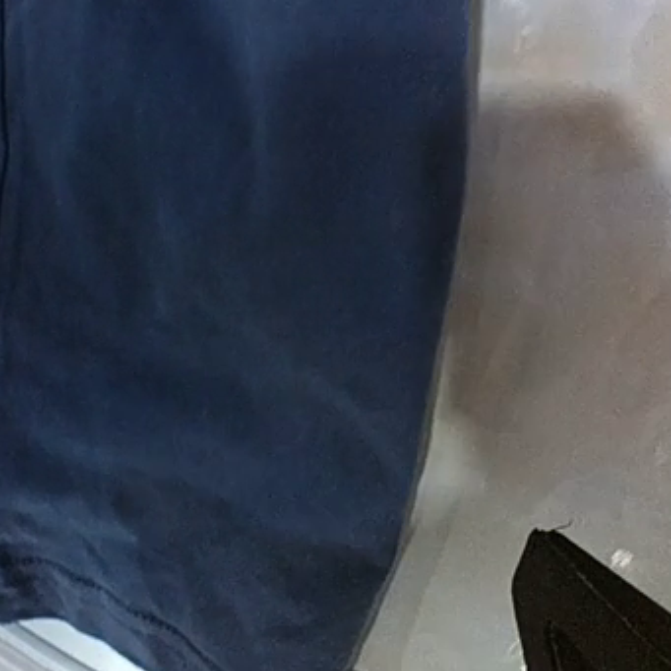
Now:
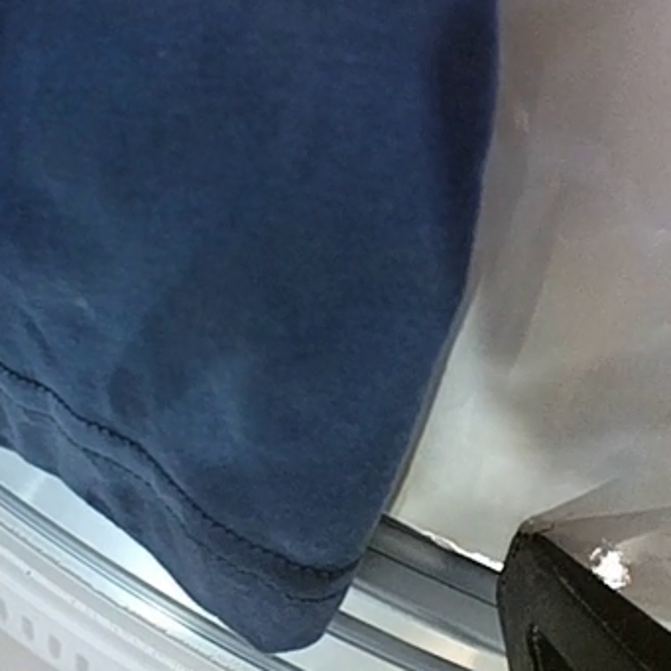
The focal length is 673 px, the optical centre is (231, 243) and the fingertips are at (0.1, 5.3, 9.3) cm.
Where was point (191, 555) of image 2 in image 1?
out of view
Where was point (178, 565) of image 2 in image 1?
out of view
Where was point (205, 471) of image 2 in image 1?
[227, 650]
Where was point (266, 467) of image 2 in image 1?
[269, 649]
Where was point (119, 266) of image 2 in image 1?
[165, 525]
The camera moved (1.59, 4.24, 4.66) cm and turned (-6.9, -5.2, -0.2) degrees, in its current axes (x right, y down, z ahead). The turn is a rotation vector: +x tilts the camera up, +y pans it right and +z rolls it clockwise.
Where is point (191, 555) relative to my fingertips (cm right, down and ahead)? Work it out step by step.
Match in image 1: out of view, so can't triangulate
Depth by eye ≈ 11.0 cm
Right of the camera ≈ -0.7 cm
Down from the camera ≈ 5.5 cm
From the fingertips = (right, down, depth) - fingertips = (-0.7, 5.5, 11.0) - (0.1, 5.3, 9.3) = (-0.8, 0.2, 1.7) cm
Would the fingertips close on that exact spot? maybe
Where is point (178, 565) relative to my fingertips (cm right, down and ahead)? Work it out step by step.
Match in image 1: out of view, so can't triangulate
Depth by eye ≈ 11.5 cm
Right of the camera ≈ -1.0 cm
Down from the camera ≈ 6.0 cm
From the fingertips = (right, down, depth) - fingertips = (-1.0, 6.0, 11.5) - (0.1, 5.3, 9.3) = (-1.1, 0.7, 2.2) cm
Would the fingertips close on that exact spot? no
